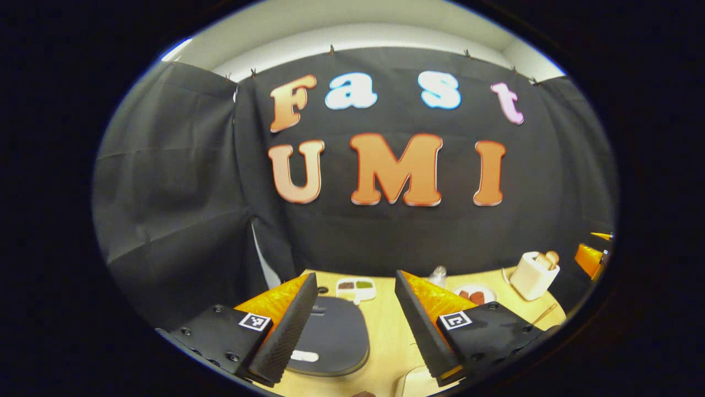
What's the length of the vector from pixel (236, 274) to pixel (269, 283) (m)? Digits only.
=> 0.406
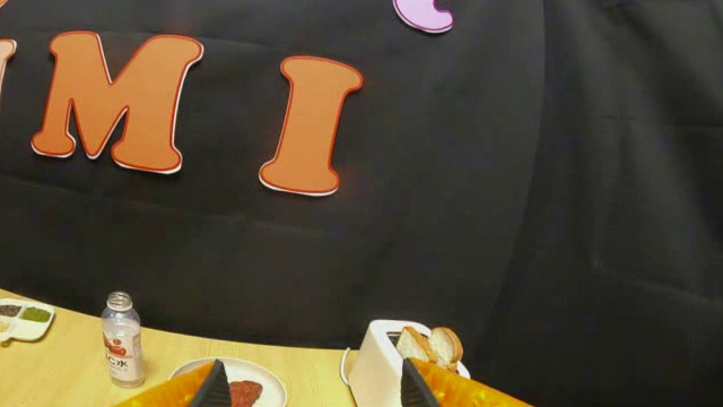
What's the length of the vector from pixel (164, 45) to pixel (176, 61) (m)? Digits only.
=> 0.049
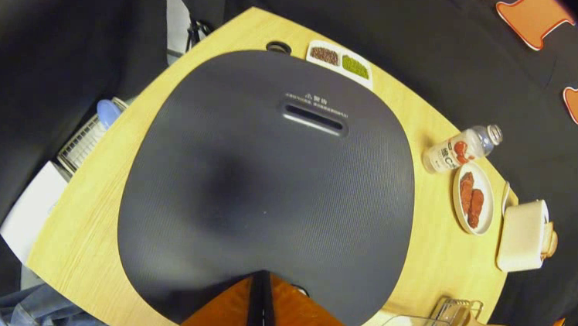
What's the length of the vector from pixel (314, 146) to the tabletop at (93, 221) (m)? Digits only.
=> 0.296
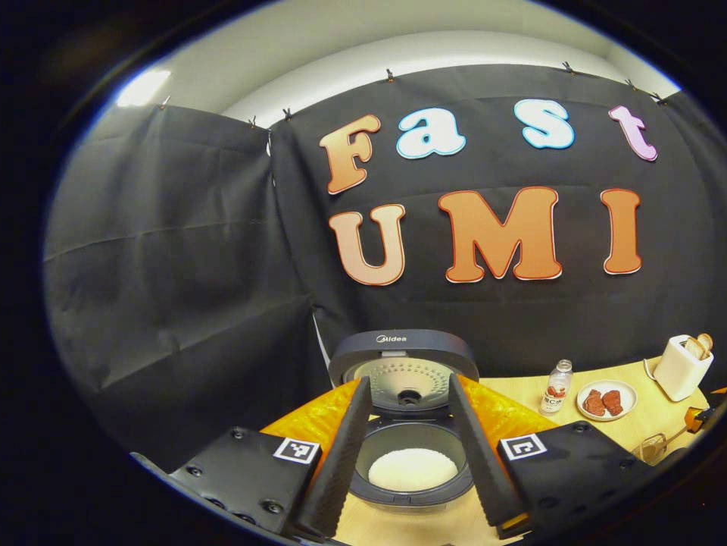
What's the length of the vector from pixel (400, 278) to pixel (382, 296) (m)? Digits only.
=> 0.121
